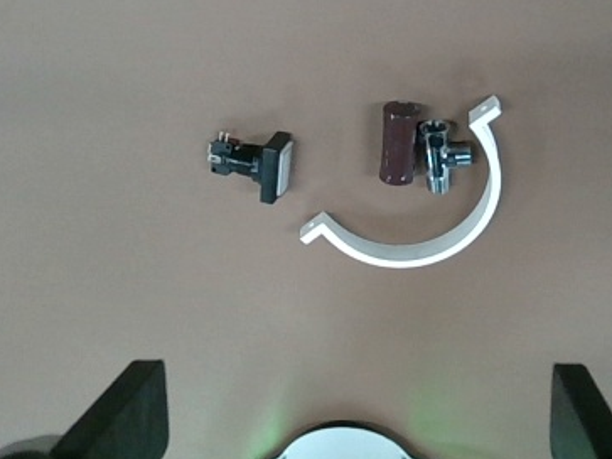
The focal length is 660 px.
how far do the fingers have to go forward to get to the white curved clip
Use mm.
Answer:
394
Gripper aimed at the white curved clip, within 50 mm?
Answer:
no
